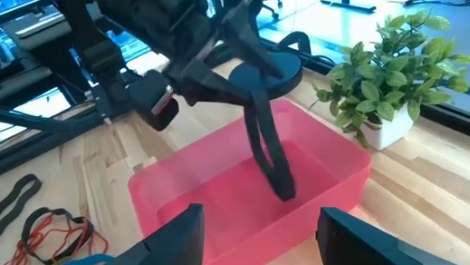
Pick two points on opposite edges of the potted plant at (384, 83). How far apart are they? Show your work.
Real span ≈ 14.5 cm
Edges: (335, 119), (445, 39)
Span in pixels = √((445 - 335)² + (119 - 39)²) = 136 px
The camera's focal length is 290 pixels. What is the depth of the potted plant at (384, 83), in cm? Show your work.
Distance from the camera = focal length × real span / span in pixels = 290 × 14.5 / 136 = 30.9 cm
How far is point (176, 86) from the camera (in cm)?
28.3
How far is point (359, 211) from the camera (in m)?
0.344
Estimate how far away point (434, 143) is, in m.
0.387
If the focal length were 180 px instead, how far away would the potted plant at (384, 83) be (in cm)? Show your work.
Distance from the camera = focal length × real span / span in pixels = 180 × 14.5 / 136 = 19.2 cm
